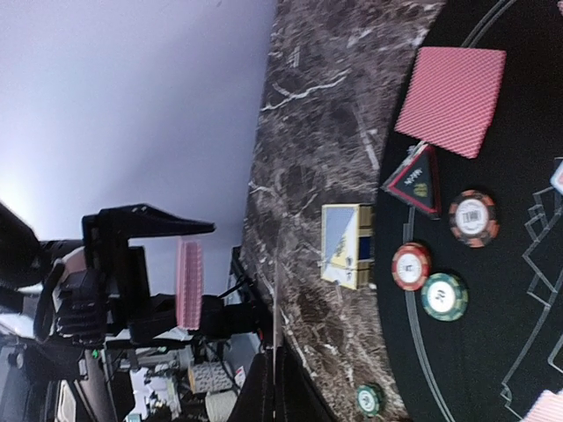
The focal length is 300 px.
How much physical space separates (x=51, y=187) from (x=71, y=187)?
0.160 feet

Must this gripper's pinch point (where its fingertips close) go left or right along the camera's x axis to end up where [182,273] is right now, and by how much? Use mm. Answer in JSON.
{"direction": "left", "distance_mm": 61}

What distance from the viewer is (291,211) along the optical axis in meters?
0.47

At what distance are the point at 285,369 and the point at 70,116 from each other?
2.074 feet

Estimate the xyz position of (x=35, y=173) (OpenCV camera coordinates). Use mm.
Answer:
(-504, -80, 499)

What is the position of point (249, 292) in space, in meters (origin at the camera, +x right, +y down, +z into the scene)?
(-0.051, 0.173, 0.628)

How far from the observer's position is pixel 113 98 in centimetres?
51.9

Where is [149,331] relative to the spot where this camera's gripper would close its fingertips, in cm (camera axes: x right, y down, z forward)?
(-9.7, 4.2, 11.8)

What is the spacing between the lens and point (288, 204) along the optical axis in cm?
48.8

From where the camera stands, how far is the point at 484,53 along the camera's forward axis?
171 mm

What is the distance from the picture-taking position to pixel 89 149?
534 millimetres

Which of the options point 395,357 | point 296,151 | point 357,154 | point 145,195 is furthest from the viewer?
point 145,195

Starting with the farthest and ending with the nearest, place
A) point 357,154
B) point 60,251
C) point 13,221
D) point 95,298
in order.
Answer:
1. point 357,154
2. point 60,251
3. point 13,221
4. point 95,298

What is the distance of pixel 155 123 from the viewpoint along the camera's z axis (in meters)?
0.57

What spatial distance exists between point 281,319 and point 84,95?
1.890 feet

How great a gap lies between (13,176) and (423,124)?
72.9 centimetres

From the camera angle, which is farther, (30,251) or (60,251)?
(60,251)

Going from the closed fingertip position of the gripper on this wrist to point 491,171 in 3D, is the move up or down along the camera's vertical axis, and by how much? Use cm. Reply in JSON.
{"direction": "up", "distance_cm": 8.1}

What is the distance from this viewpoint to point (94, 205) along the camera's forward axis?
22.70 inches

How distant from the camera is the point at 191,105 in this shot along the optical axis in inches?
23.07

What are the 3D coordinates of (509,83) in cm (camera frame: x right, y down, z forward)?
(16.9, -9.2, 15.6)

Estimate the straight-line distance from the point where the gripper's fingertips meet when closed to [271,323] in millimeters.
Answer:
472

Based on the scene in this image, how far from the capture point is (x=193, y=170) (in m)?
0.64

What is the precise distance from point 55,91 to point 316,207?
55.1 centimetres

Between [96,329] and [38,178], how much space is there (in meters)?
0.57

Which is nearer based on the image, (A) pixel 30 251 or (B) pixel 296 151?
(A) pixel 30 251
